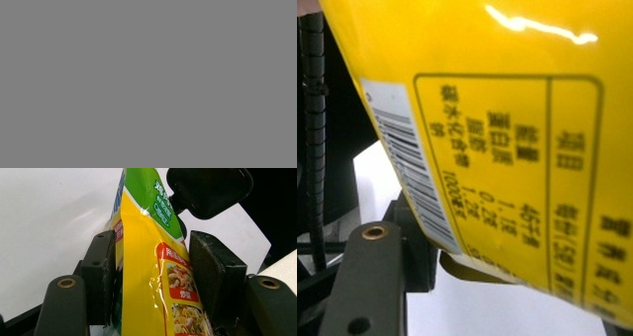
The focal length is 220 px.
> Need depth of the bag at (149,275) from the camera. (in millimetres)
Roughly 84 millimeters.
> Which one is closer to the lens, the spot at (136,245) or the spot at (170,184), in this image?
The spot at (136,245).
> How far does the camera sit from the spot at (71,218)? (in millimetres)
Roughly 271 millimeters.
